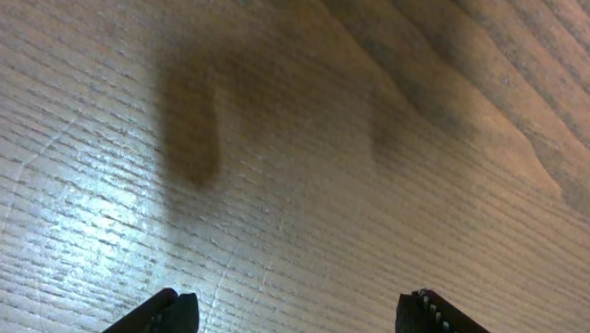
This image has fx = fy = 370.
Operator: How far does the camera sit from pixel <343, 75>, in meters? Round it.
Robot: 0.13
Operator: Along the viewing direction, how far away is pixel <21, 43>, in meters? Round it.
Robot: 0.11
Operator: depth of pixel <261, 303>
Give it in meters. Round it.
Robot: 0.14
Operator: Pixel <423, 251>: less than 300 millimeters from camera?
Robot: yes
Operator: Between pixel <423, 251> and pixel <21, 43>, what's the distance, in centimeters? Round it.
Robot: 15
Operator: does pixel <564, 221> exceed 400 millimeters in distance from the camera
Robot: no
